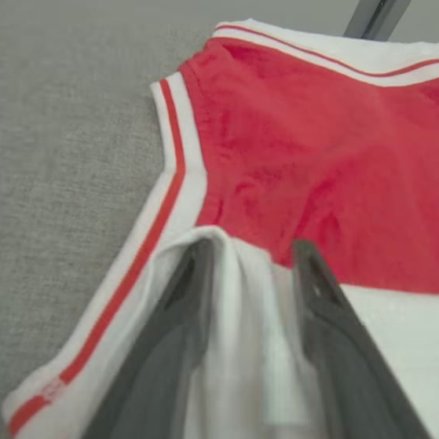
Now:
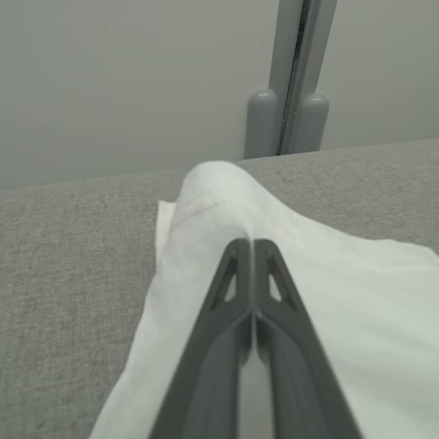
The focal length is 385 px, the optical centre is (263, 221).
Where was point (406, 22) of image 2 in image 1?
out of view
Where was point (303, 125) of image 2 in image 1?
hidden
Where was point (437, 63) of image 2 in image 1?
out of view
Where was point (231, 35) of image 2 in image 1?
out of view
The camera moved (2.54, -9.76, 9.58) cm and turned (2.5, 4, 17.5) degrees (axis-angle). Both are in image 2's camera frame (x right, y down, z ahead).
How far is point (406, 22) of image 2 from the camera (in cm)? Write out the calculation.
In image 1: out of view, so can't triangulate
Depth by eye ≈ 47.7 cm
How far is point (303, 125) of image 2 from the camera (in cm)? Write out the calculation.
In image 1: hidden, so can't triangulate
Depth by eye ≈ 54.8 cm
